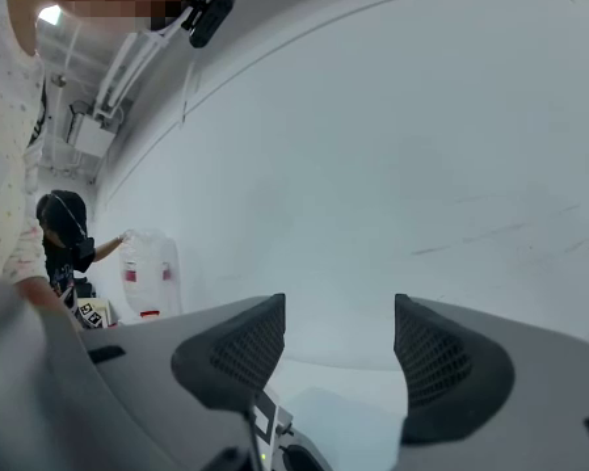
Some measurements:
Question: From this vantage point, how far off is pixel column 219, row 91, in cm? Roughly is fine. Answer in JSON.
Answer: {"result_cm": 99}

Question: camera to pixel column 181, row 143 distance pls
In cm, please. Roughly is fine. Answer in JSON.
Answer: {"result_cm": 116}

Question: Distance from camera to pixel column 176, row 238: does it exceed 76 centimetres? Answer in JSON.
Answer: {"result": true}

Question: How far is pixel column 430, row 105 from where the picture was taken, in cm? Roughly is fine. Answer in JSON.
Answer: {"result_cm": 42}

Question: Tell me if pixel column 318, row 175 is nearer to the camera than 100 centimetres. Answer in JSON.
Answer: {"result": true}

